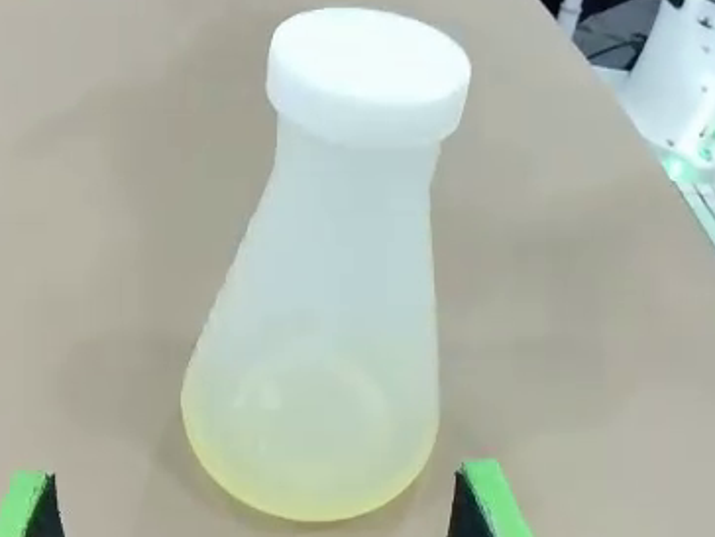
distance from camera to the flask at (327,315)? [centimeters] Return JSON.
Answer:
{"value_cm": 19.2}
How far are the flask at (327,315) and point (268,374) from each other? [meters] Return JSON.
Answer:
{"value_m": 0.031}
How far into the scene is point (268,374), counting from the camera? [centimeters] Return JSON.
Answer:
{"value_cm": 20.9}
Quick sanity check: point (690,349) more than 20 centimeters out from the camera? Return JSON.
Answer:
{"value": true}
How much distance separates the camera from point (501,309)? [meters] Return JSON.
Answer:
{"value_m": 0.357}
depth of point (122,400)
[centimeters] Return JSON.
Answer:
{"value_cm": 28.4}
